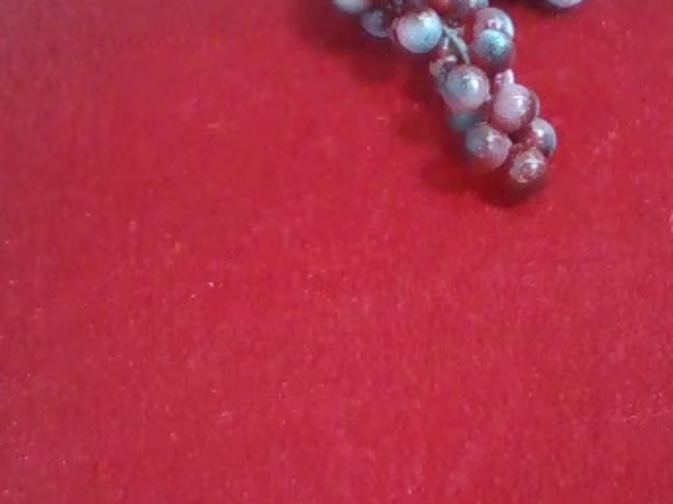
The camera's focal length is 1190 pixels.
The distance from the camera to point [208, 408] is 41 cm.
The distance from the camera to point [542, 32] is 53 cm.
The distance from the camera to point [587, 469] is 39 cm.
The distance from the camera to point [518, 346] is 43 cm.
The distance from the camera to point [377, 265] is 45 cm.
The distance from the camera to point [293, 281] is 45 cm.
